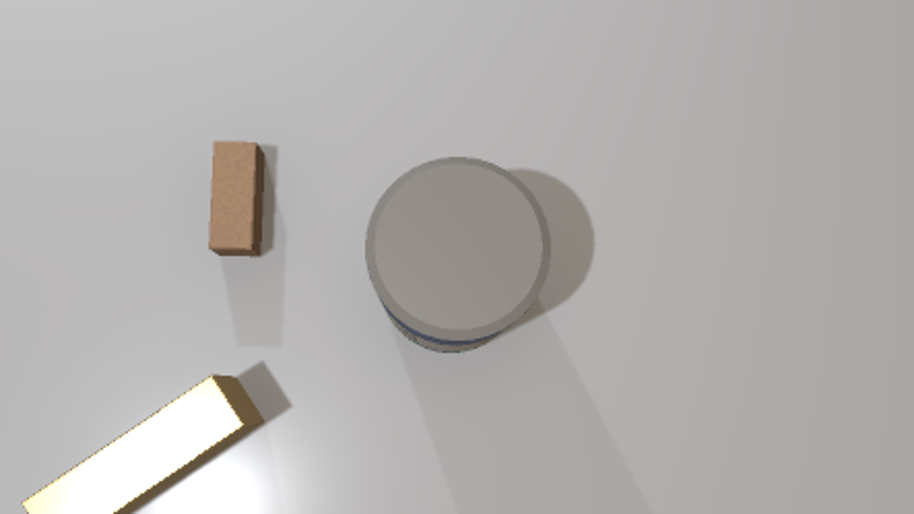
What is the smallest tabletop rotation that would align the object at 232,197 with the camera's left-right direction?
89 degrees
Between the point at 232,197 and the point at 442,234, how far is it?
0.14 meters
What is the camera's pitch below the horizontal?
80 degrees
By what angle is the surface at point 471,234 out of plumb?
90 degrees
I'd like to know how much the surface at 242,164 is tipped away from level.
1 degree
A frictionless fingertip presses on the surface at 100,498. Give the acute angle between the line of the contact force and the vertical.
0 degrees
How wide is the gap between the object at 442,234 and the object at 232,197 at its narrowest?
0.06 meters
